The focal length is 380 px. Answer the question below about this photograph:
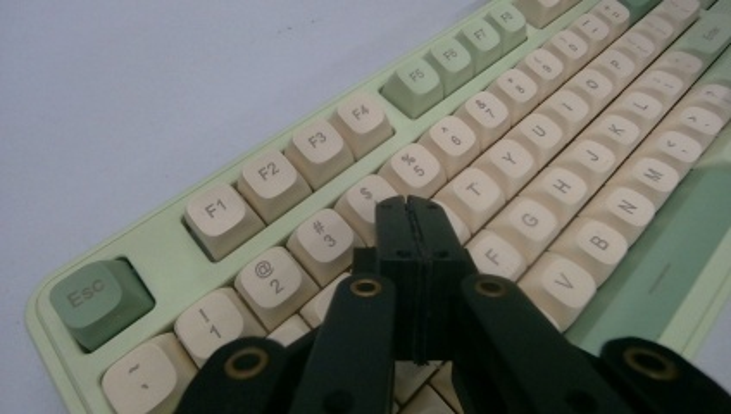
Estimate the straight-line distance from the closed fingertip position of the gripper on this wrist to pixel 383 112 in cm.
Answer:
4.5

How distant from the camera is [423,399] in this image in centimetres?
9.1

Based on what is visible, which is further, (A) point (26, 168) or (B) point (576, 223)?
(A) point (26, 168)

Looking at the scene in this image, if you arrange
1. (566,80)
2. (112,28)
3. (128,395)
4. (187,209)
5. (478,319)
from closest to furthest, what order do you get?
1. (478,319)
2. (128,395)
3. (187,209)
4. (566,80)
5. (112,28)

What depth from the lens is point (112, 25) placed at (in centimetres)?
21.9

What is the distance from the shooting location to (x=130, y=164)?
16.6 cm

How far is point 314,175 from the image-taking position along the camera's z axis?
0.401ft

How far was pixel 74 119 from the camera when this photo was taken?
0.180m

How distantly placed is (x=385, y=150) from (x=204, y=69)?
126 mm

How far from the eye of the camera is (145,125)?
178mm

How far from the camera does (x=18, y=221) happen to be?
5.93 inches

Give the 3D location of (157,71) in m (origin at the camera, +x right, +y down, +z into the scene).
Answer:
(-0.111, -0.072, 0.198)

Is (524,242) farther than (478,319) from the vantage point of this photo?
Yes

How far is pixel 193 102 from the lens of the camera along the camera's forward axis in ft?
0.611

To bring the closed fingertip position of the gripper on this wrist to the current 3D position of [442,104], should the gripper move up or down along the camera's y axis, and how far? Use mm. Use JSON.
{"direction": "up", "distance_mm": 48}

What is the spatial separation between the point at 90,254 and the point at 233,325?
5.3 cm

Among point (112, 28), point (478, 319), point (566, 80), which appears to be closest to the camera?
point (478, 319)

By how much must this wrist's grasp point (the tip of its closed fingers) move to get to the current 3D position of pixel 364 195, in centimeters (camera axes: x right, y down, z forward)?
(-1.0, -1.1, 0.3)

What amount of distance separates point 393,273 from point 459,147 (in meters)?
0.069

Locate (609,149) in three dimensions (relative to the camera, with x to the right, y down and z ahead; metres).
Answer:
(0.088, -0.021, 0.135)

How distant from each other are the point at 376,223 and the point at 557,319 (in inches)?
2.34

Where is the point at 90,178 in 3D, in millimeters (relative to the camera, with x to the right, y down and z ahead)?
(-120, -13, 162)

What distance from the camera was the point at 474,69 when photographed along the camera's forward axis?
15.4 cm

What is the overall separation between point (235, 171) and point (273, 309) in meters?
0.050

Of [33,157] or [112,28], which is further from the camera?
[112,28]

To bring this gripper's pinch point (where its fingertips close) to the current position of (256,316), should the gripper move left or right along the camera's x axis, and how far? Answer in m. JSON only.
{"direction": "left", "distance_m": 0.040}
